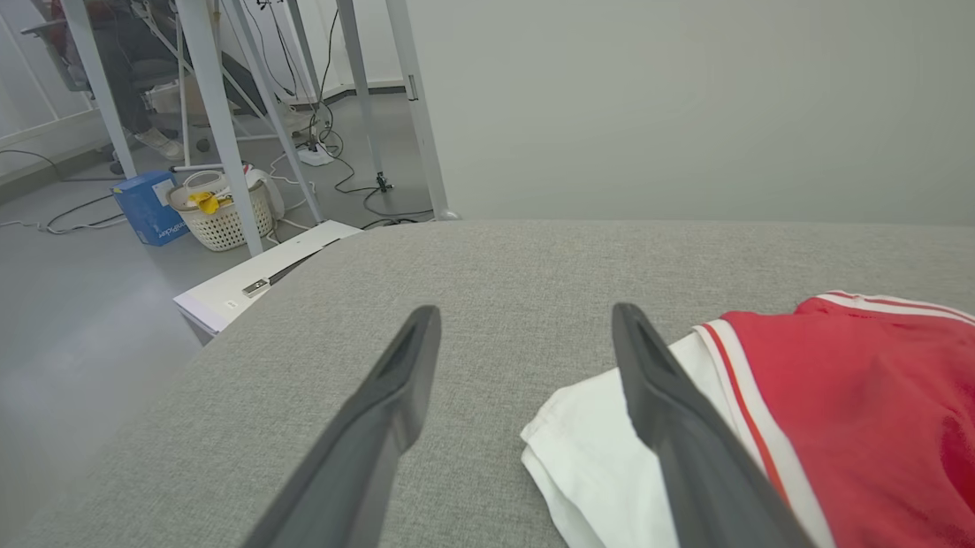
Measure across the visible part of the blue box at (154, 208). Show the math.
True size ≈ 18.9 cm
Opposite edges: (138, 176), (170, 239)
Size in the image = sqrt((170 - 138)^2 + (239 - 176)^2) = 71 px
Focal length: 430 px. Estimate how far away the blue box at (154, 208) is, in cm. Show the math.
Depth = focal length * true size / size in the image = 430 * 18.9 / 71 = 114.5 cm
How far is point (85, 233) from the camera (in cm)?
140.7
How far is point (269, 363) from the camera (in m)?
0.270
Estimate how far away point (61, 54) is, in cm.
157.6
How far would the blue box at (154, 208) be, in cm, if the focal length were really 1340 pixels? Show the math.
Depth = focal length * true size / size in the image = 1340 * 18.9 / 71 = 356.7 cm
